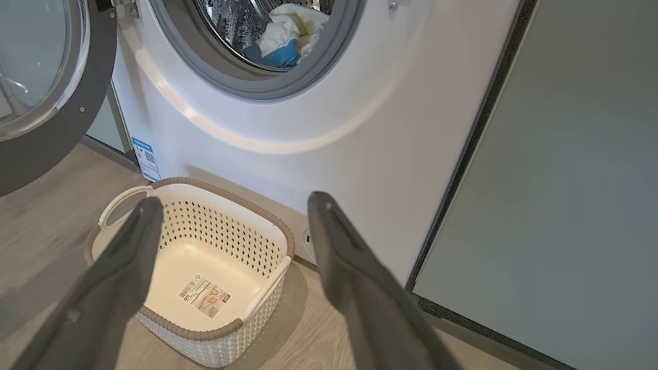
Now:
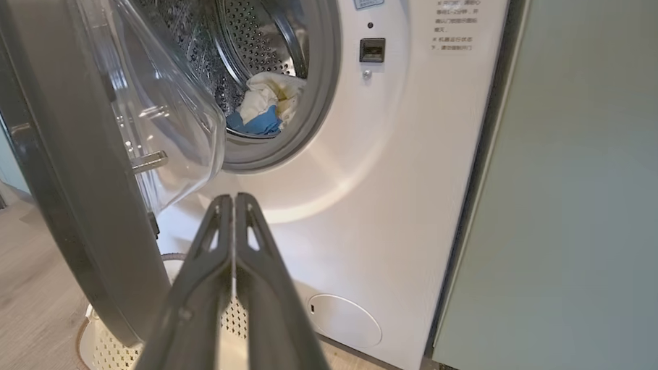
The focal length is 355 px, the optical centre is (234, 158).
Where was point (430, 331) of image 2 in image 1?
[414, 266]
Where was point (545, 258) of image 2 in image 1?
[534, 202]
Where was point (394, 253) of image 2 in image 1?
[393, 188]
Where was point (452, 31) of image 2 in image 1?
out of view
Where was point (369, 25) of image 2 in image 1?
out of view
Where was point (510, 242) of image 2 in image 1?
[504, 185]
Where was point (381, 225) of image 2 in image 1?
[384, 161]
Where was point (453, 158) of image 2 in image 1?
[463, 98]
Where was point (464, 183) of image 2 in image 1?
[470, 124]
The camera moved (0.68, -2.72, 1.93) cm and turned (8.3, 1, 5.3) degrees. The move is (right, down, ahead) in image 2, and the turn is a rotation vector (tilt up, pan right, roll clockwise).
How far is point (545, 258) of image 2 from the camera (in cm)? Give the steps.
In image 1: (534, 202)
Lens distortion: too large to triangulate
Depth ≈ 30.9 cm
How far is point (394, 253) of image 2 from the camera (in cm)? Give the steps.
In image 1: (393, 188)
Lens distortion: small
Without the rotation = (393, 188) rotated by (-8.3, -1, -5.3) degrees = (393, 225)
Disparity in y = 225 - 253 = -28 px
Pixels from centre = 225 - 158 = 67 px
Depth = (focal length * move down - pixels from centre * move ahead) / disparity = (355 * (-2.72) - 67 * 1.93) / (-28) = (-965.6 - 129.31) / (-28) = -1094.91 / (-28) = 39.1 cm
